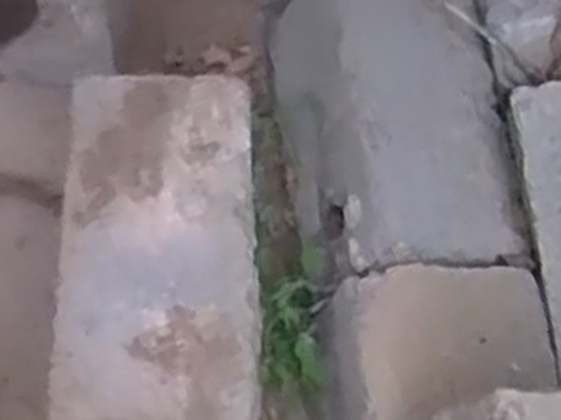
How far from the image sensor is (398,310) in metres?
1.022

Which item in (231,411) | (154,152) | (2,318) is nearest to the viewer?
(231,411)

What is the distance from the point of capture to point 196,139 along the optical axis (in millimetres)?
1063

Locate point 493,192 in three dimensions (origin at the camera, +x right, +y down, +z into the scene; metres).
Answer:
(0.218, -0.017, 1.088)

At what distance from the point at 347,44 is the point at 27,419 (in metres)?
0.522

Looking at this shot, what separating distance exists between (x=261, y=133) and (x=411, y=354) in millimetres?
365

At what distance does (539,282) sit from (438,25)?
309 mm

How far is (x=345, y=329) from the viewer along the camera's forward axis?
1.038 m

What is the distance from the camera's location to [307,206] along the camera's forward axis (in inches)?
46.56

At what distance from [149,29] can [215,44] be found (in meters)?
0.100

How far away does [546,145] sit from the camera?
41.61 inches

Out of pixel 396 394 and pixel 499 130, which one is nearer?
pixel 396 394

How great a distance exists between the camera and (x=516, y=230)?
1083 millimetres

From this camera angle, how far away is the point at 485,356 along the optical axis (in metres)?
1.014

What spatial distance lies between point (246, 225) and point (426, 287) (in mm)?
186

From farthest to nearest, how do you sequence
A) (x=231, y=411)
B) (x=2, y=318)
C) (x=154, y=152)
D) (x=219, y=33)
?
(x=219, y=33) > (x=2, y=318) > (x=154, y=152) > (x=231, y=411)

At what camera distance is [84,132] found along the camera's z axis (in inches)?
41.22

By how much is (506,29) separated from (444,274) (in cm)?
28.4

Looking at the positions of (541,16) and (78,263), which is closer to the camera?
(78,263)

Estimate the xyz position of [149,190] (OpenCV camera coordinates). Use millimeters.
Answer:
(-128, -19, 1041)

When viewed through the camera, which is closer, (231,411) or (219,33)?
(231,411)

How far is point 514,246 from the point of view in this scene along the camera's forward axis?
1078 millimetres

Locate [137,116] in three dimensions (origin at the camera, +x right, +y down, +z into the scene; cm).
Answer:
(-14.5, -9.5, 108.3)
